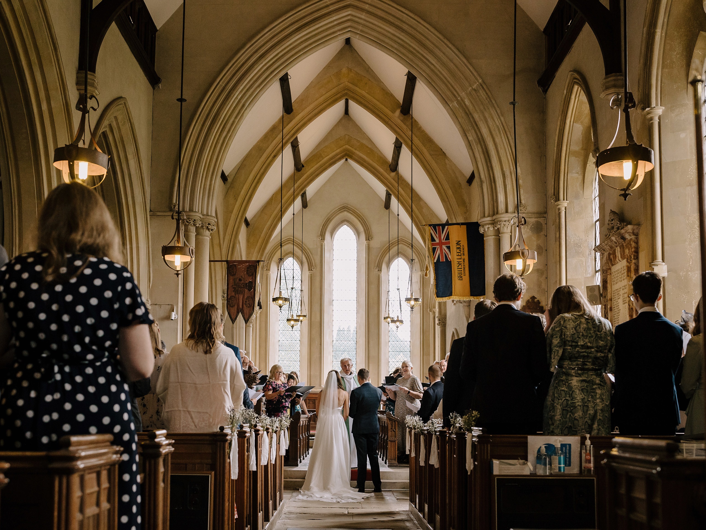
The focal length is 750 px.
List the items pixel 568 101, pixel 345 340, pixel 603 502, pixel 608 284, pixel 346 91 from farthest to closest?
pixel 345 340, pixel 346 91, pixel 568 101, pixel 608 284, pixel 603 502

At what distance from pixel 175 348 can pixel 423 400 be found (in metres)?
4.44

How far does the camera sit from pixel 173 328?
10251mm

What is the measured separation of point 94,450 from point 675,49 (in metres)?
6.28

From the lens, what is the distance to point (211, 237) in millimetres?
14295

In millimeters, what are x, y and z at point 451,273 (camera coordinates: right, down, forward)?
(1381, 115, 10562)

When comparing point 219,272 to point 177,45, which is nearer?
point 177,45

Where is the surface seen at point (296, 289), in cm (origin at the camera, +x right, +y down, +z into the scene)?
(-159, 69, 2113)

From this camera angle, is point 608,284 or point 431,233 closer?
point 608,284

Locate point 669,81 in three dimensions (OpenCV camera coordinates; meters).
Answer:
(2.79, -1.61, 6.62)

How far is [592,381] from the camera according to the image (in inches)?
151

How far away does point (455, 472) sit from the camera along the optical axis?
173 inches

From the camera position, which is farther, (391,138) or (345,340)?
(345,340)

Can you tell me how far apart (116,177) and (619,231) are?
6114mm

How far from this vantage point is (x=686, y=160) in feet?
21.7

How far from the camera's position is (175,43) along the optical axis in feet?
35.0

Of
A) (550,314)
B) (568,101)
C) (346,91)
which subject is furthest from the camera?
(346,91)

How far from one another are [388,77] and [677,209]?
7587mm

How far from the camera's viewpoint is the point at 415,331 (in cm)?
2103

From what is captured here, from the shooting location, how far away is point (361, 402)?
8.57 meters

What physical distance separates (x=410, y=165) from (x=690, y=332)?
12.0 metres

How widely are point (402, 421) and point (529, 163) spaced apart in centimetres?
394

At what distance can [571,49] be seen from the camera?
9.07 metres
